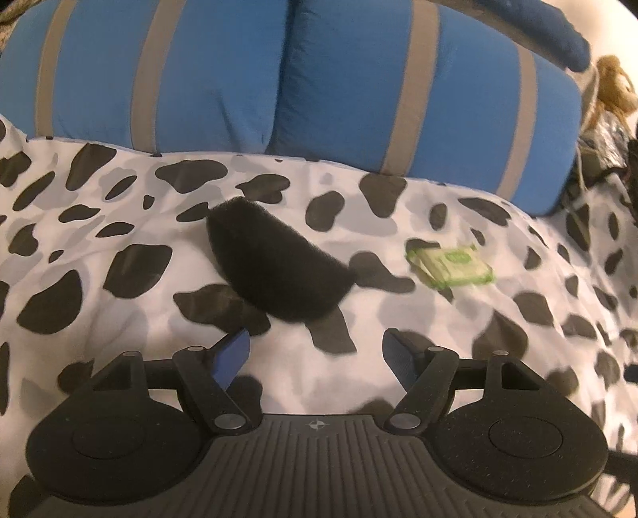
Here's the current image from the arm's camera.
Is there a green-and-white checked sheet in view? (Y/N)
N
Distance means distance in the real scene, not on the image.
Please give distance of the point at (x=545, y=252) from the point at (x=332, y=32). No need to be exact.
roughly 453 millimetres
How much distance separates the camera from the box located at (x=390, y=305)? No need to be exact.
not in this picture
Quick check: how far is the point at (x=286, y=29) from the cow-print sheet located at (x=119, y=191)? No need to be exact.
roughly 337 millimetres
